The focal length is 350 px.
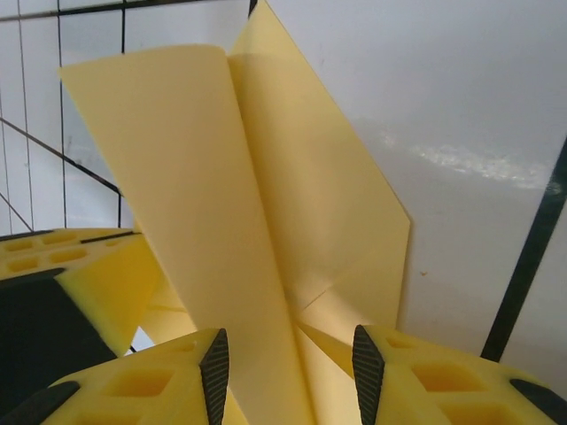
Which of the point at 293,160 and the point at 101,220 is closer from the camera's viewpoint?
the point at 293,160

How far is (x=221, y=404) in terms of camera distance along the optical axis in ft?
0.28

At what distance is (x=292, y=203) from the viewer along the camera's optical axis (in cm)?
11.9

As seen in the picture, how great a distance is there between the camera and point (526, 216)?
0.07 m

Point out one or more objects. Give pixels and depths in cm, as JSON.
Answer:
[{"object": "plane", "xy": [266, 177], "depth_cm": 12.6}]

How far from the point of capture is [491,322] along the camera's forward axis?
0.270 feet

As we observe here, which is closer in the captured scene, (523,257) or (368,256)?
(523,257)

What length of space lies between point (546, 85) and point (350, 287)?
0.07 meters

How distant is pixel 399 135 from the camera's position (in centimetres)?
9.2

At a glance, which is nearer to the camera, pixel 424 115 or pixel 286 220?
pixel 424 115

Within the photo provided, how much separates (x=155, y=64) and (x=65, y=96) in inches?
7.88

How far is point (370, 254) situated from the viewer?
10.2 cm

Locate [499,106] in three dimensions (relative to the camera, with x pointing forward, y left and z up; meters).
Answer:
(0.076, -0.047, 0.024)

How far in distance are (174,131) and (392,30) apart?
0.215 feet

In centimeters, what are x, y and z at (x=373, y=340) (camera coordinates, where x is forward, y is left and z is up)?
(7.8, -2.0, -2.8)

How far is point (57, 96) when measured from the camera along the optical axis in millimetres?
263

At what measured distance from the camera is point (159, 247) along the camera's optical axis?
0.339ft

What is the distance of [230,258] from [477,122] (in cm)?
7.8
